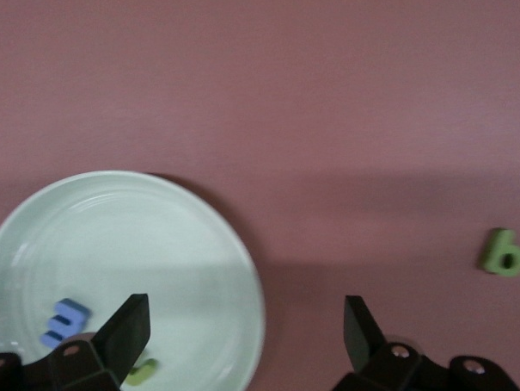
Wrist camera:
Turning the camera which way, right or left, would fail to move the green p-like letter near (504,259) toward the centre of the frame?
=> left
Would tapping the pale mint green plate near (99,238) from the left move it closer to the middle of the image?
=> yes
